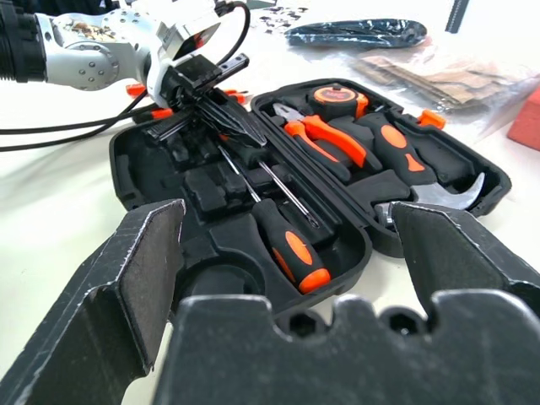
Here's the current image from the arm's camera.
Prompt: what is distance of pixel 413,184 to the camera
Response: Somewhere near 0.270 metres.

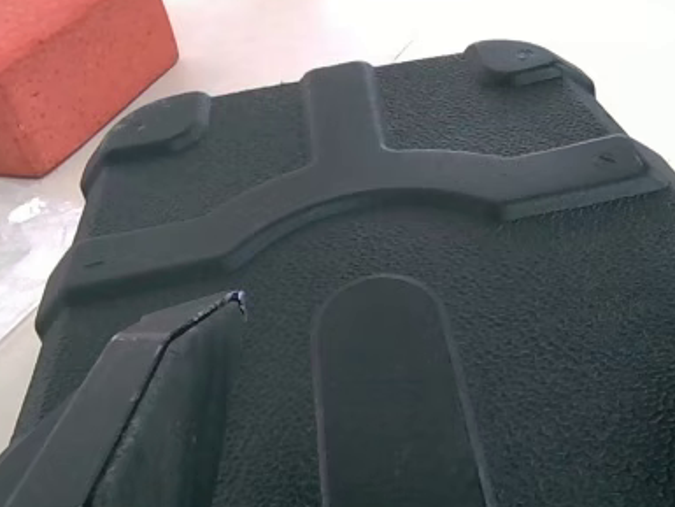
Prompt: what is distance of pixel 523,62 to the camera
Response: Somewhere near 0.175 metres.

